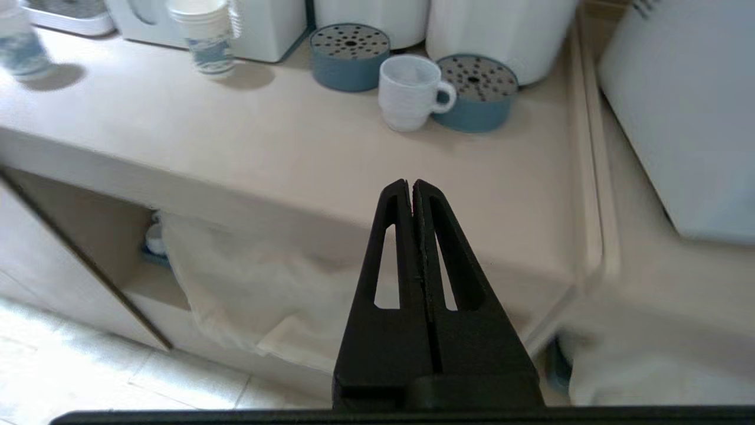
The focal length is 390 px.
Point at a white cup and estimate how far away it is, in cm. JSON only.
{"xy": [413, 83], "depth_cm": 50.0}
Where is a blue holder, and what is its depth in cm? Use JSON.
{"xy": [350, 46], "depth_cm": 55.8}
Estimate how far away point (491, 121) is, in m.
0.503
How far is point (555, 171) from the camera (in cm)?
46.9
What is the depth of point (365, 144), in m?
0.485
